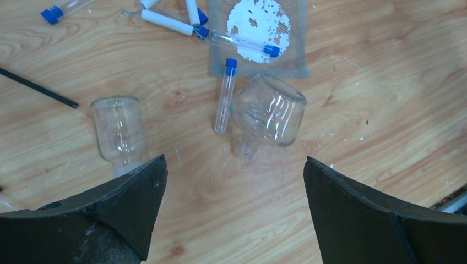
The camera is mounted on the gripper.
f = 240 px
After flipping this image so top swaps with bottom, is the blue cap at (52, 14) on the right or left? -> Left.
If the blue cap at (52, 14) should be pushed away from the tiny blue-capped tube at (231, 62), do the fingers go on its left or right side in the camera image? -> Right.
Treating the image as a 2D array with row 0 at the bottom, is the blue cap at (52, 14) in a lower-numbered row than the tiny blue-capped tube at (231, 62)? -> No.
